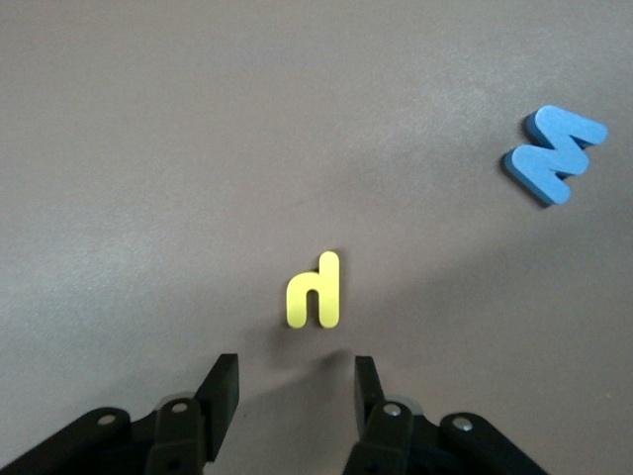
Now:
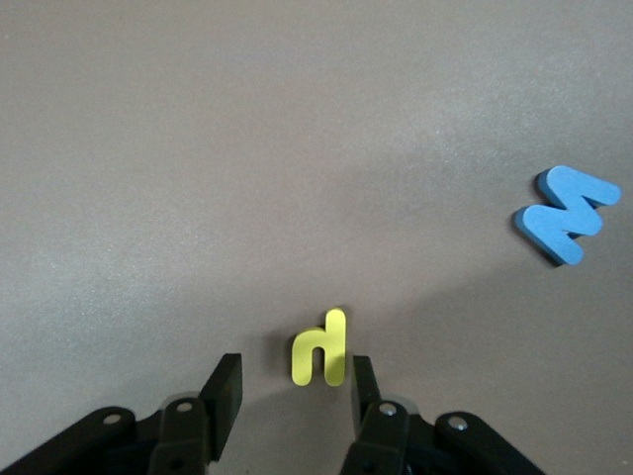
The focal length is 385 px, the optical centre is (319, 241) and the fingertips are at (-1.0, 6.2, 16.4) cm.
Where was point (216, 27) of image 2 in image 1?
out of view
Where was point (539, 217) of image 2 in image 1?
[528, 157]
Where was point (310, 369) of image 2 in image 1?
[304, 311]
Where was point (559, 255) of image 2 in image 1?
[547, 195]
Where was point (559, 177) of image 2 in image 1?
[547, 118]
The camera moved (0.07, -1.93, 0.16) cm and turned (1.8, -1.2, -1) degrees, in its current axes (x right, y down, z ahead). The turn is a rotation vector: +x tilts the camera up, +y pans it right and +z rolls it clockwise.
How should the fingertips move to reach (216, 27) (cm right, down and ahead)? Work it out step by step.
Match in image 1: out of view, so can't triangulate
Estimated depth ≈ 16.9 cm
Right of the camera = (x − centre x) × depth / focal length = (216 − 319) × 16.9 / 385 = -4.5 cm
Down from the camera = (y − centre y) × depth / focal length = (27 − 241) × 16.9 / 385 = -9.4 cm
From the fingertips = (right, down, depth) − fingertips = (-4.5, -9.4, 16.9) − (-1.0, 6.2, 16.4) = (-3.5, -15.6, 0.5) cm
If I closed now, would that point be between the fingertips? no
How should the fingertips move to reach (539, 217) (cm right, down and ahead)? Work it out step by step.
Match in image 1: (528, 157)
Lens distortion: small
Corrected for the turn = (528, 157) rotated by (-1.8, 1.2, 1) degrees = (539, 172)
Parallax in y = 172 − 217 = -45 px
Pixels from centre = 172 − 241 = -69 px
Depth = (focal length × move down − pixels from centre × move ahead) / parallax = (385 × (-1.93) − (-69) × 0.16) / (-45) = (-743.05 − (-11.04)) / (-45) = -732.01 / (-45) = 16.3 cm
Right of the camera = (x − centre x) × depth / focal length = (539 − 319) × 16.3 / 385 = 9.3 cm
Down from the camera = (y − centre y) × depth / focal length = (217 − 241) × 16.3 / 385 = -1.0 cm
From the fingertips = (right, down, depth) − fingertips = (9.3, -1.0, 16.3) − (-1.0, 6.2, 16.4) = (10.3, -7.2, -0.1) cm
If I closed now, would that point be between the fingertips? no
